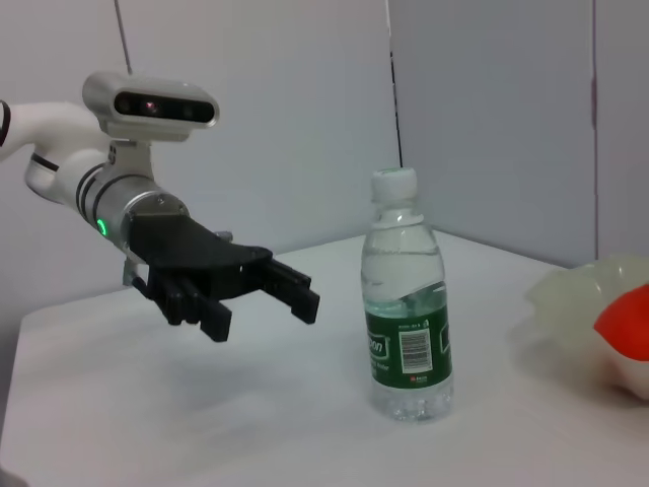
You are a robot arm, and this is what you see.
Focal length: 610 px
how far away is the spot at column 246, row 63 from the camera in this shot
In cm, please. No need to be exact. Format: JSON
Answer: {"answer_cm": 89}
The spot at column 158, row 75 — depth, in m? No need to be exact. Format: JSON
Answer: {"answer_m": 0.84}
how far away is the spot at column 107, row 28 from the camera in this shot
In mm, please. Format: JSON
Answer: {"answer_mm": 806}
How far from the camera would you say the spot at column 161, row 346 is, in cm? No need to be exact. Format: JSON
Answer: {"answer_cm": 64}
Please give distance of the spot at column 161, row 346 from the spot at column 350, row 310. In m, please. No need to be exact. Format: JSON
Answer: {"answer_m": 0.20}
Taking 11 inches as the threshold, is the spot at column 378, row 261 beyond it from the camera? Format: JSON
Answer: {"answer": true}
